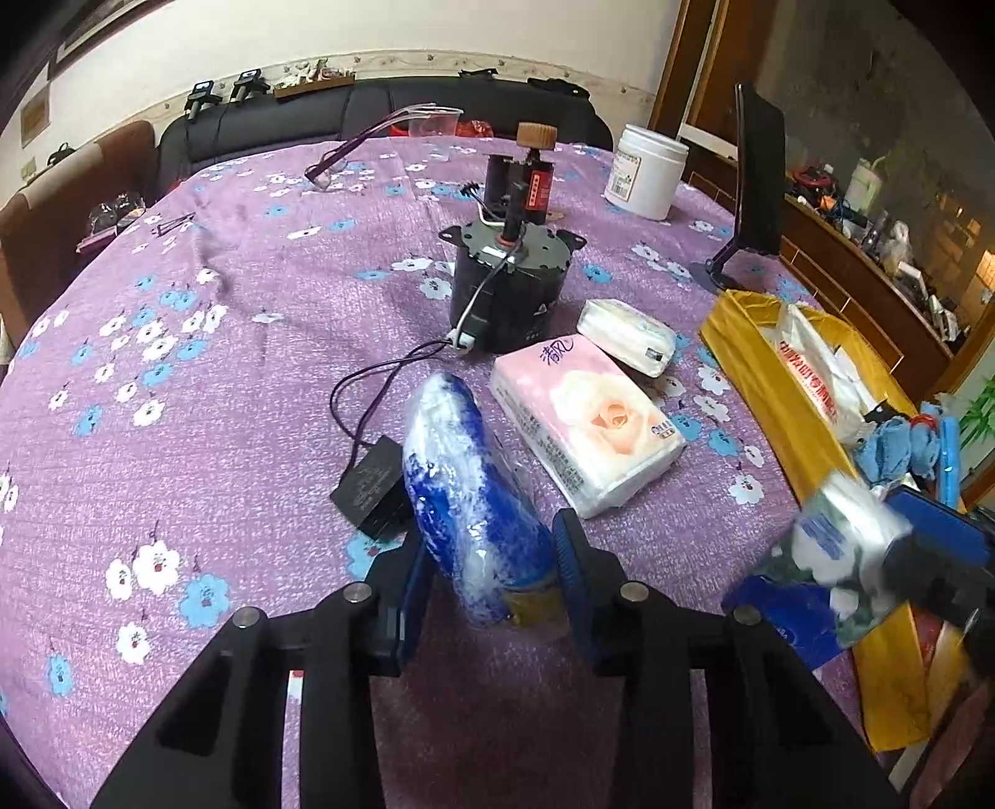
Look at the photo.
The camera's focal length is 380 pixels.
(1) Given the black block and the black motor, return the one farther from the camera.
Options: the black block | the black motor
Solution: the black motor
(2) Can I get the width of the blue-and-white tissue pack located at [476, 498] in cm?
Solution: 2.9 cm.
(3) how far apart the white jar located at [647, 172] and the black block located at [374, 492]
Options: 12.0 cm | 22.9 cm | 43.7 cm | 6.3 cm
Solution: 43.7 cm
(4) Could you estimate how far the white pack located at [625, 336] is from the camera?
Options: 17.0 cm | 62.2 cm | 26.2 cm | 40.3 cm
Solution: 17.0 cm
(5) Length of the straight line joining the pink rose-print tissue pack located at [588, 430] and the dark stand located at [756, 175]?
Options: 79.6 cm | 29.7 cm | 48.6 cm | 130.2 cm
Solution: 29.7 cm
